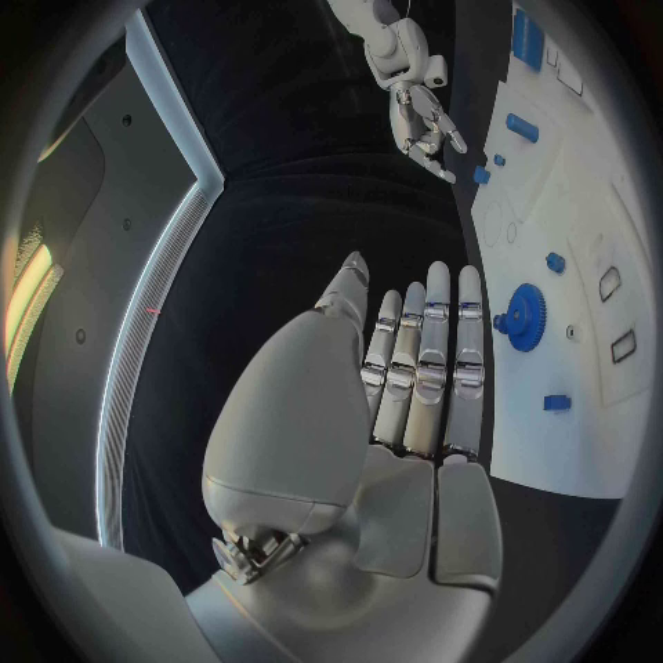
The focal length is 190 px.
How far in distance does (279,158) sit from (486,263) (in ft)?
4.258

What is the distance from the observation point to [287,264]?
2.359 ft

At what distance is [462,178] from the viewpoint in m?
0.334

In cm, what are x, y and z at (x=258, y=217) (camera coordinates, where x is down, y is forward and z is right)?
(-49.5, 88.9, -41.2)

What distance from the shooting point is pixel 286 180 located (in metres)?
0.935

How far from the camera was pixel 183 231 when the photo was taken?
3.357 feet

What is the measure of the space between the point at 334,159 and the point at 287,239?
50.0 centimetres

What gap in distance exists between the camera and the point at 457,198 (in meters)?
0.372

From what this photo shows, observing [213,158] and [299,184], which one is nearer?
[299,184]

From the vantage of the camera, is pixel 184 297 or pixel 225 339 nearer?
pixel 225 339

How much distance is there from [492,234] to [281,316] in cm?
62.6

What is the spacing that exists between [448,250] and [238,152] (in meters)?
1.509

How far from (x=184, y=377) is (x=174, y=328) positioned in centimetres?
30.5

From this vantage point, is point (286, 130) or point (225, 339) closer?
point (225, 339)

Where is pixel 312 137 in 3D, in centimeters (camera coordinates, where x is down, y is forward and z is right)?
(-92.2, 87.6, -13.4)

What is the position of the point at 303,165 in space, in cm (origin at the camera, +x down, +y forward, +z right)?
(-79.8, 94.0, -19.3)

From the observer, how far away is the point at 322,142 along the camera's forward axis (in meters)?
0.881

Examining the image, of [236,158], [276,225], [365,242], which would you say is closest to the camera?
[365,242]

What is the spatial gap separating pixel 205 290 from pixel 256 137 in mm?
919

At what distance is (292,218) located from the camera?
2.634 ft

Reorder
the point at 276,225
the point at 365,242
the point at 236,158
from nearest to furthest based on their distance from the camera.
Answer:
the point at 365,242 → the point at 276,225 → the point at 236,158

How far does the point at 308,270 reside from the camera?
0.680 metres

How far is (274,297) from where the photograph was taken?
0.687 meters
